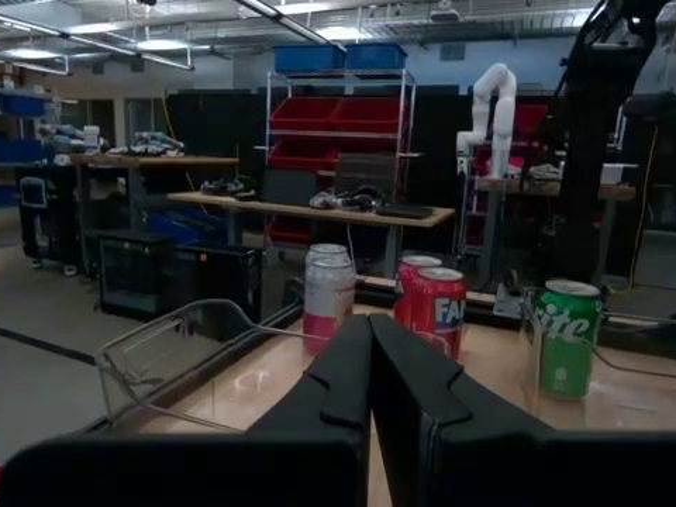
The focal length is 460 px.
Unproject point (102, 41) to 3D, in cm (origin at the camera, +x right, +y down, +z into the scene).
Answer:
(-256.0, -230.0, 484.7)

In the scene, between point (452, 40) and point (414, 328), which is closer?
point (414, 328)

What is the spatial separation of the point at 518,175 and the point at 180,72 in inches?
153.10

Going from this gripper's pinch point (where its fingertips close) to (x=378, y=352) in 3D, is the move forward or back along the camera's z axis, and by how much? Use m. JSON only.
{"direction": "back", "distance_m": 0.023}

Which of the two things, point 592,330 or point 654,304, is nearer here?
point 592,330

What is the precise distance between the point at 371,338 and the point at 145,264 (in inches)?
118.88

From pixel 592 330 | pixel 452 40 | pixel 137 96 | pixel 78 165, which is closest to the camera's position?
pixel 592 330

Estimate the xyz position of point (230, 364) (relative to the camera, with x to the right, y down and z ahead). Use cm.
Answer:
(-13.2, 13.5, 55.2)

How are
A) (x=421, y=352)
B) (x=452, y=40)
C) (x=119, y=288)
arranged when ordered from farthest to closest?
(x=452, y=40), (x=119, y=288), (x=421, y=352)

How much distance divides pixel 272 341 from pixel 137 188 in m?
3.283

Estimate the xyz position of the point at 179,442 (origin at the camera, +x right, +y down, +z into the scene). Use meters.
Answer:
(-0.012, 0.015, 0.035)

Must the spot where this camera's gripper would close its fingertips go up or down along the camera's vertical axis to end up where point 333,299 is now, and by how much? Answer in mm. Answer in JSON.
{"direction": "down", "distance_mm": 37}

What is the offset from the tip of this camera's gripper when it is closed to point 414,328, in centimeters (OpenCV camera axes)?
(8.6, 7.1, 44.5)

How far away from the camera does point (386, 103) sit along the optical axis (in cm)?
354.5

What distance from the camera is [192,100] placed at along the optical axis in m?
4.474

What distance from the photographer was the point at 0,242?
13.799 feet

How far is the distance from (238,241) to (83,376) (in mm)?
1552

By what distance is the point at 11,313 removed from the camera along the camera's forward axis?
2.851 m

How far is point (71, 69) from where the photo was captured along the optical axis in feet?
16.347

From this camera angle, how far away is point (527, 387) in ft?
1.775

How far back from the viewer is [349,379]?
72 mm

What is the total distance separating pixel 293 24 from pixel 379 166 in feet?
7.095

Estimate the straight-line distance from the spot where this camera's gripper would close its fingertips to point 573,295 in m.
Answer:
0.465

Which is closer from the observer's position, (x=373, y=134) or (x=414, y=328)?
(x=414, y=328)

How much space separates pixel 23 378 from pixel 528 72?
456.3 centimetres

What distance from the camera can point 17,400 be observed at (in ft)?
6.253

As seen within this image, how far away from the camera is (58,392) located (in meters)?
1.998
